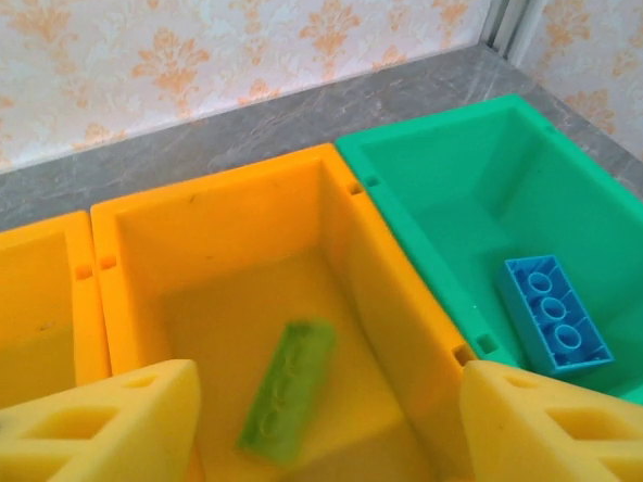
Input: To hold on to the blue lego at (559, 335) with a single half-width crop, which side should I cut away, left or right?
A) right
B) left
Output: B
Input: Which way do you tap the studs-up lime brick at (284, 403), left or right in this view, to close the gap between it and the blue lego at (559, 335)?
A) right
B) left
Output: A
Input: Which side of the frame, right or left, holds the green container at (477, 186)?
A) left
B) right
Output: B
